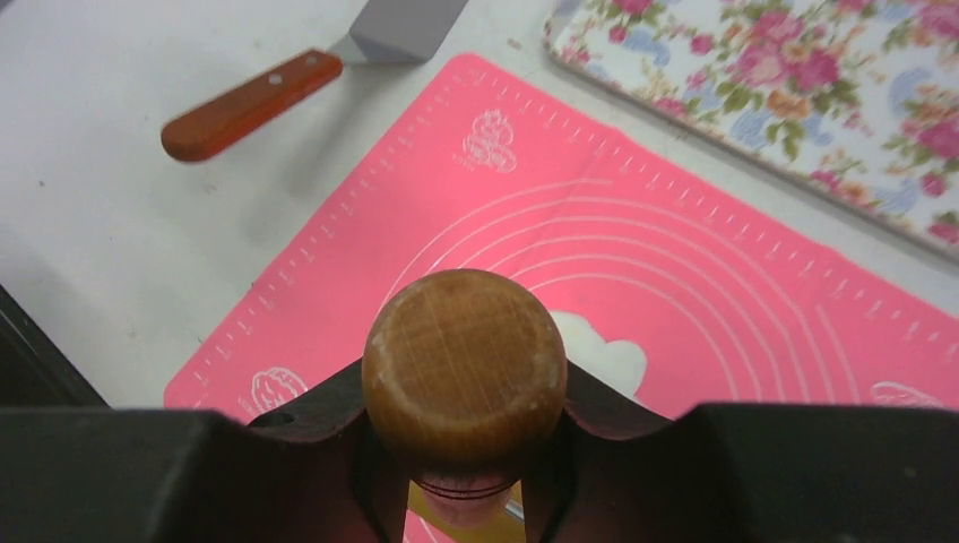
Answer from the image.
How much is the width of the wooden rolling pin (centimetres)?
I'd estimate 3.4 cm.

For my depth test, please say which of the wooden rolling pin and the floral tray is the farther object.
It would be the floral tray.

